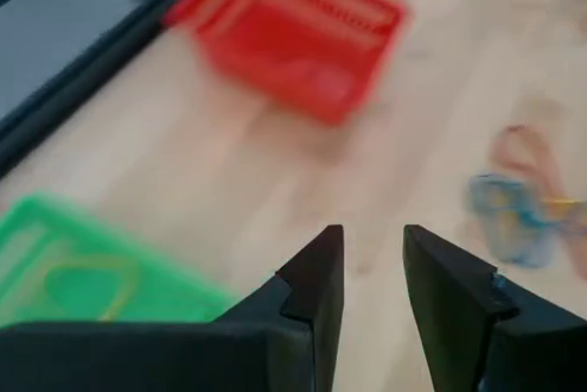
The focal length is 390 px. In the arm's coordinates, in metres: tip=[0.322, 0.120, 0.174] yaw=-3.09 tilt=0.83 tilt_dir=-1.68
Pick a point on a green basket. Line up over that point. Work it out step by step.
Green basket: pixel (53, 269)
Going straight down, the gripper lands at: (311, 323)
Gap right in the image ≈ -0.169 m
Gap up in the image ≈ 0.028 m
Image right, in the arm's axes = (cos(yaw), sin(yaw)) = (cos(-3.09), sin(-3.09)) = (-0.999, -0.052)
Image up, in the arm's axes = (-sin(yaw), cos(yaw)) = (0.052, -0.999)
Move = gap right · image right + gap up · image up = -0.169 · (-0.999, -0.052) + 0.028 · (0.052, -0.999) = (0.170, -0.019) m
Target = tip + move = (0.322, 0.120) + (0.170, -0.019) = (0.492, 0.101) m
Distance to move = √(0.170² + (-0.019)²) = 0.171 m
Lined up already (within 0.02 m)? 0.171 ≥ 0.02, so no
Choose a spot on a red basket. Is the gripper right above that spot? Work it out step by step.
Red basket: pixel (293, 27)
Going straight down, the gripper lands at: (311, 323)
Gap right in the image ≈ -0.029 m
Gap up in the image ≈ 0.253 m
Image right, in the arm's axes = (cos(yaw), sin(yaw)) = (cos(-3.09), sin(-3.09)) = (-0.999, -0.052)
Image up, in the arm's axes = (-sin(yaw), cos(yaw)) = (0.052, -0.999)
Move = gap right · image right + gap up · image up = -0.029 · (-0.999, -0.052) + 0.253 · (0.052, -0.999) = (0.042, -0.251) m
Target = tip + move = (0.322, 0.120) + (0.042, -0.251) = (0.364, -0.131) m
Distance to move = √(0.042² + (-0.251)²) = 0.254 m
Lined up (within 0.02 m)? 0.254 ≥ 0.02, so no
